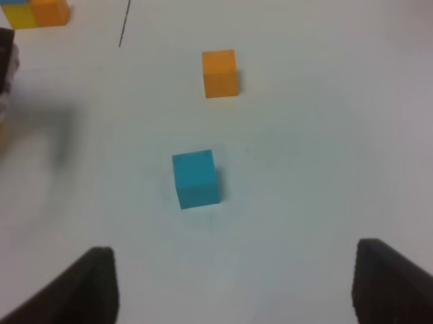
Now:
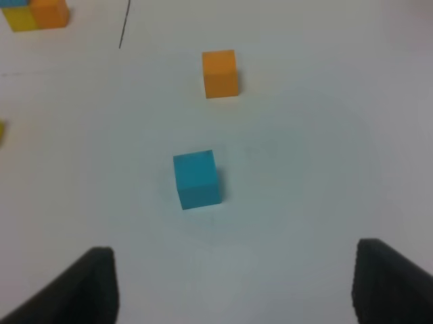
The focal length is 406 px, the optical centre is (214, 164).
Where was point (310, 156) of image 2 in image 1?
[309, 156]
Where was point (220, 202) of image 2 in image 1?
[219, 201]
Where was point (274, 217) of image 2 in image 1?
[273, 217]
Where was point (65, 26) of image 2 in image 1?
[64, 24]
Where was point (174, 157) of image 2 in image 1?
[173, 157]
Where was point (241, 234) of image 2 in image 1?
[239, 234]
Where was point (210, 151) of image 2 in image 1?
[209, 151]
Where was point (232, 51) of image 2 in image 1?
[232, 51]
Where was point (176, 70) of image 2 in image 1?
[176, 69]
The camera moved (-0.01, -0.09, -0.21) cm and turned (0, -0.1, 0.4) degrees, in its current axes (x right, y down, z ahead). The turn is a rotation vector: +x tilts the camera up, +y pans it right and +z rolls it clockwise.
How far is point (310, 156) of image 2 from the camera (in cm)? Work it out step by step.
Same point in image 1: (309, 156)
Lens distortion: small
With the camera's turn undone = (309, 156) rotated by (0, 0.1, -0.4) degrees = (310, 155)
Parallax in y = 155 - 156 = -1 px, too small to triangulate
Depth ≈ 43.8 cm
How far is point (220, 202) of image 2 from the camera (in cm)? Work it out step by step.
Same point in image 1: (219, 201)
Lens distortion: small
With the camera's turn undone = (219, 201) rotated by (0, 0.1, -0.4) degrees = (220, 201)
Parallax in y = 201 - 202 = -1 px, too small to triangulate
Depth ≈ 41.0 cm
